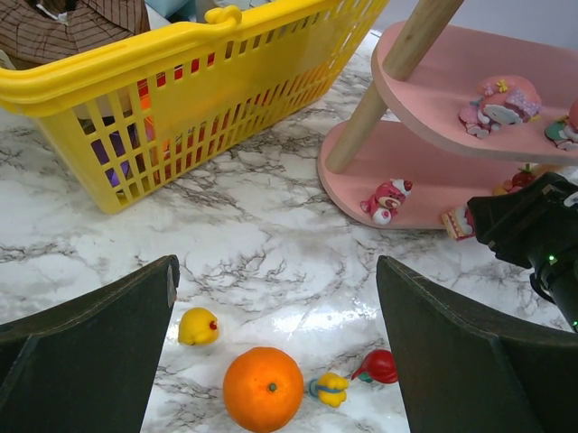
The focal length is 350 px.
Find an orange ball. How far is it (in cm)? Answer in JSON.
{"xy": [264, 385], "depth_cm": 30.9}
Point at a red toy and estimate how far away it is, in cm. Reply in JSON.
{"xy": [392, 193], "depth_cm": 42.4}
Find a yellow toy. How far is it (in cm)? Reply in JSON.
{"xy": [197, 327], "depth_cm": 33.0}
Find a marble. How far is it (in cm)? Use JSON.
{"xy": [272, 256], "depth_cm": 43.7}
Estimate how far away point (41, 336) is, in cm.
7.1
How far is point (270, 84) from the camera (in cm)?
39.7
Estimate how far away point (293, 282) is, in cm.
43.0
